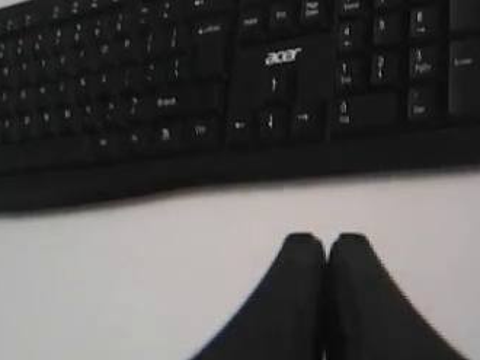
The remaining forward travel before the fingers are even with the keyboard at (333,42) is 9.4in.
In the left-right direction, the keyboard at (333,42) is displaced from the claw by 0.3in to the right.
